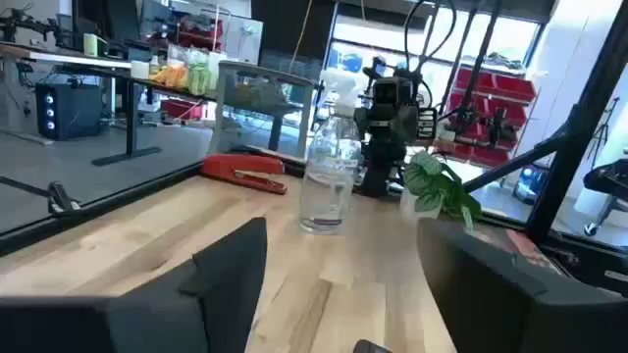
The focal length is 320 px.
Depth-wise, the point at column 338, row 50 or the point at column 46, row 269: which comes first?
the point at column 46, row 269
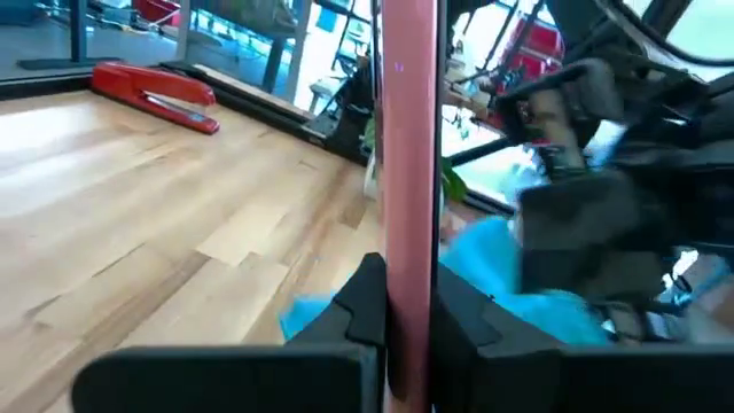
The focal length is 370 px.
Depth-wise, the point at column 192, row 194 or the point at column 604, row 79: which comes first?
the point at column 604, row 79
